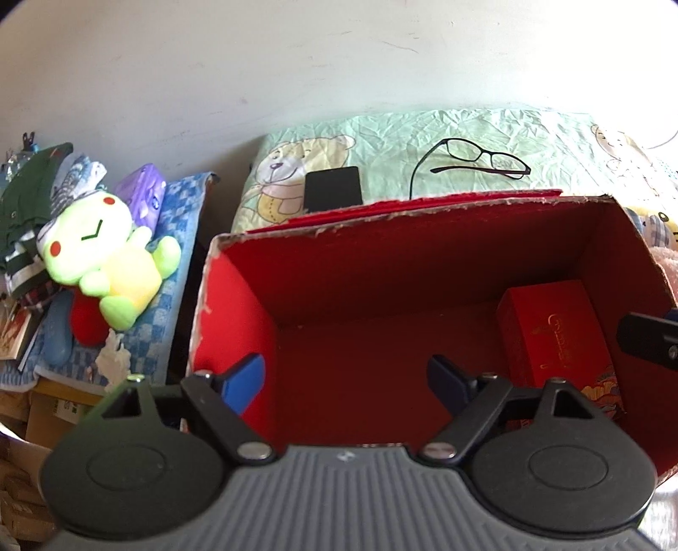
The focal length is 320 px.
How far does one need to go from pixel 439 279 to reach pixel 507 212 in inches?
3.14

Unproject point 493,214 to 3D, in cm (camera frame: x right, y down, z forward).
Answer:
(9.4, -4.5, 18.8)

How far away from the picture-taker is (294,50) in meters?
0.436

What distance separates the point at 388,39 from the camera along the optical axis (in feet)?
1.350

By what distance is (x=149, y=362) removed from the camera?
0.322 m

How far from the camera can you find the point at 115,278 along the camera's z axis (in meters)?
0.310

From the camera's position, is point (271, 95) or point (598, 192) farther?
point (271, 95)

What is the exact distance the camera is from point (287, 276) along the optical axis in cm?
22.6

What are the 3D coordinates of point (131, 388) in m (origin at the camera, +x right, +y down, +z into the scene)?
(-0.067, 0.032, 0.077)

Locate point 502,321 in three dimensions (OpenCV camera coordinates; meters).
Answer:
(0.136, 0.033, 0.254)

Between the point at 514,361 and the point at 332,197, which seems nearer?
the point at 514,361

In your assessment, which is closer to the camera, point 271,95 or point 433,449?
point 433,449

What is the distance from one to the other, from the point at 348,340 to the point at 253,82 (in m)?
0.492

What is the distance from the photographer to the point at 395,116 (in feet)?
1.660

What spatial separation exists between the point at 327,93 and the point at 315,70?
0.050 metres

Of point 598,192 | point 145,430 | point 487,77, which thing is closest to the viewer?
point 145,430

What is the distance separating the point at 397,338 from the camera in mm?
274

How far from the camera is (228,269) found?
20.6 cm

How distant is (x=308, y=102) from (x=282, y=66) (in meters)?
0.088

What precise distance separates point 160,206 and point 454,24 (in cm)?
59.6

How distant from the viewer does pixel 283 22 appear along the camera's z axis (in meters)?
0.390

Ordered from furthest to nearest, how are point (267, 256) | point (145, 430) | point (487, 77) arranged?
point (487, 77) > point (267, 256) > point (145, 430)

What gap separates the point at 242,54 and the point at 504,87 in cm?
46.4
